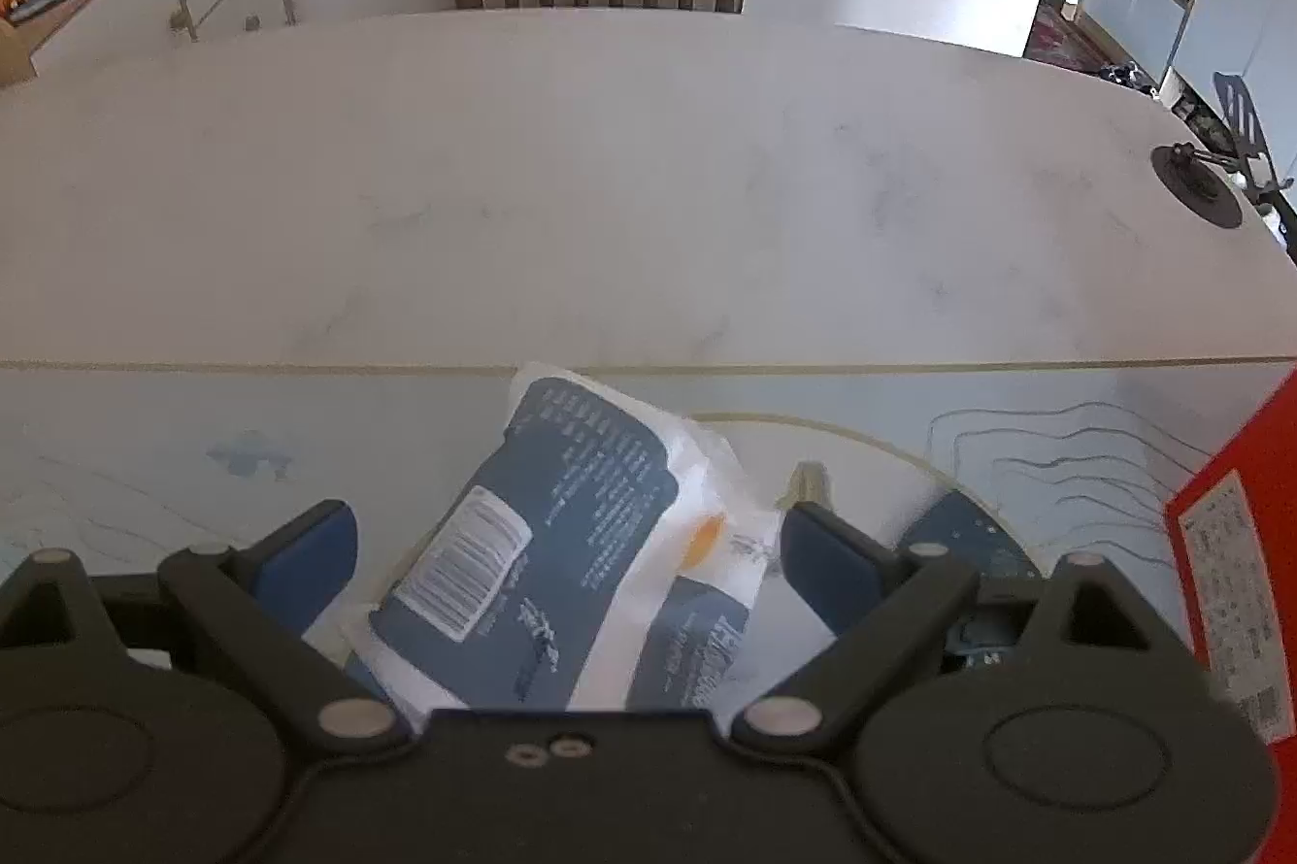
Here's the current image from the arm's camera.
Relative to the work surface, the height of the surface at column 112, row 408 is 0.0 centimetres.
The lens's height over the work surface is 21.3 centimetres.
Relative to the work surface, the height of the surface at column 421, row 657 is 6.7 centimetres.
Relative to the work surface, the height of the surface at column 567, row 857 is 15.8 centimetres.
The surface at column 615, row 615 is 3.2 centimetres above the work surface.
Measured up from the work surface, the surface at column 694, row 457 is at 3.3 centimetres.
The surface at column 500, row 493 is 6.6 centimetres above the work surface.
